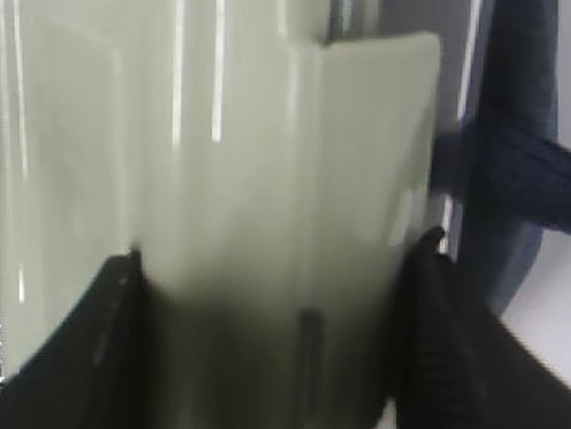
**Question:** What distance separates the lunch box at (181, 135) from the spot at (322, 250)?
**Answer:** 0.02 m

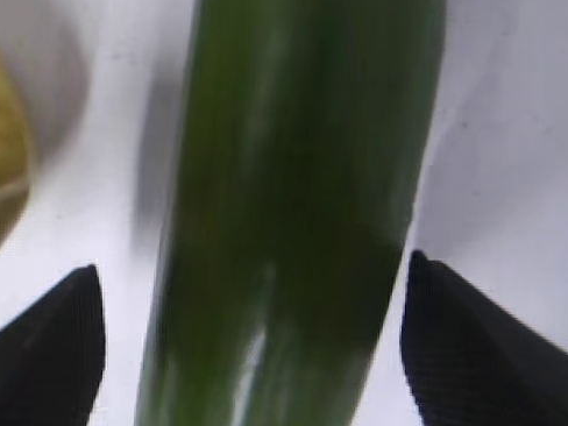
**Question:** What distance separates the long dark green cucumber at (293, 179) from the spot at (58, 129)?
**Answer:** 0.07 m

